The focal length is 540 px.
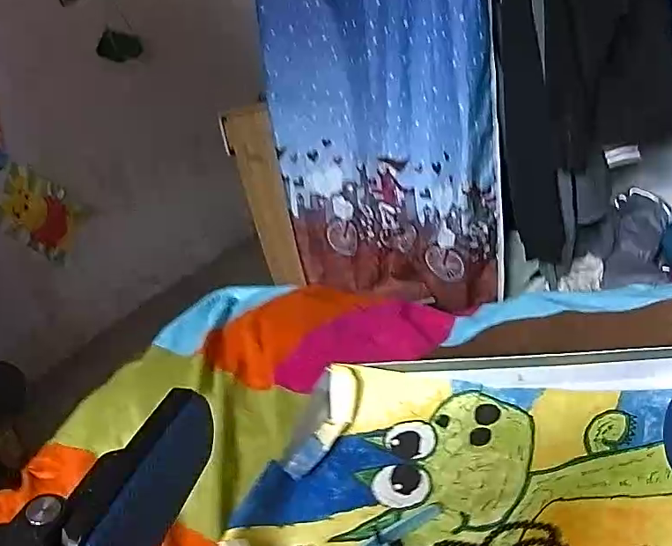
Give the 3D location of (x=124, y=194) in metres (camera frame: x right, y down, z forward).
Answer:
(-0.918, -0.319, 2.190)

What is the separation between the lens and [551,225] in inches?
43.02

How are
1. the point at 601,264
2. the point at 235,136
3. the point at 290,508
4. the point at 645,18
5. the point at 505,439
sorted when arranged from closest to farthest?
1. the point at 505,439
2. the point at 290,508
3. the point at 645,18
4. the point at 601,264
5. the point at 235,136

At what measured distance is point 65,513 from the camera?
76 millimetres

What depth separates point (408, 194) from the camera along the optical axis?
48.11 inches

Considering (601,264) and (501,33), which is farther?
(601,264)

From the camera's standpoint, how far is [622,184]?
1084 mm

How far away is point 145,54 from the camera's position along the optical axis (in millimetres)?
2173

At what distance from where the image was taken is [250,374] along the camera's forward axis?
692 mm

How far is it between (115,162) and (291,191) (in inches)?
45.22

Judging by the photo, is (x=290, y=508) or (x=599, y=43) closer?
(x=290, y=508)

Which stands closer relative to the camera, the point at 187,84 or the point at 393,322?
the point at 393,322

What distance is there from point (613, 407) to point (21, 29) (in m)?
2.261

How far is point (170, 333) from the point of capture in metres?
0.821

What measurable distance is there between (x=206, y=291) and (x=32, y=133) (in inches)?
39.99

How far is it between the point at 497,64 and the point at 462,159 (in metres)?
0.210

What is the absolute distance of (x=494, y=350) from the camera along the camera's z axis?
552 mm

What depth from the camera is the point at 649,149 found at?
99.2cm

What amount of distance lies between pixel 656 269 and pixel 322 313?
2.892 ft

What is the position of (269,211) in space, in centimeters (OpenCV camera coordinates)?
(-22.6, -20.1, 179.8)

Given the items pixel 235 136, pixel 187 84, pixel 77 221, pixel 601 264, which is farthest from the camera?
pixel 187 84

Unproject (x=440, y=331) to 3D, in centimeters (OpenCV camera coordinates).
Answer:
(13.1, 7.5, 67.3)

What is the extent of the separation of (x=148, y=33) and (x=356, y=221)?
1535 mm
